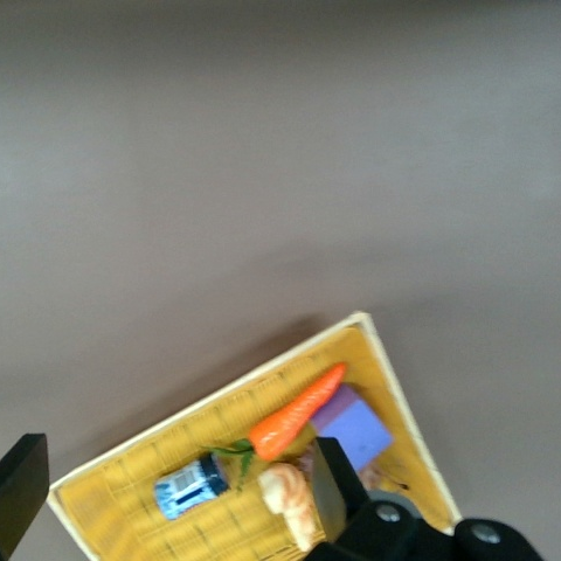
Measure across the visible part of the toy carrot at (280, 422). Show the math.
Real span ≈ 15.5 cm
Endpoints: (240, 455), (344, 372)
Span in pixels = √((344 − 240)² + (455 − 372)²) = 133 px
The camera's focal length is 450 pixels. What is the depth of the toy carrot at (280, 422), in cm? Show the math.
Distance from the camera = focal length × real span / span in pixels = 450 × 15.5 / 133 = 52.4 cm
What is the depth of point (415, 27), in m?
0.48
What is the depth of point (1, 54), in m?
0.46
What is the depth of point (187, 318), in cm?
51.7
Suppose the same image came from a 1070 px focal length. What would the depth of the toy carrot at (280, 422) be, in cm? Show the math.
Distance from the camera = focal length × real span / span in pixels = 1070 × 15.5 / 133 = 124.7 cm
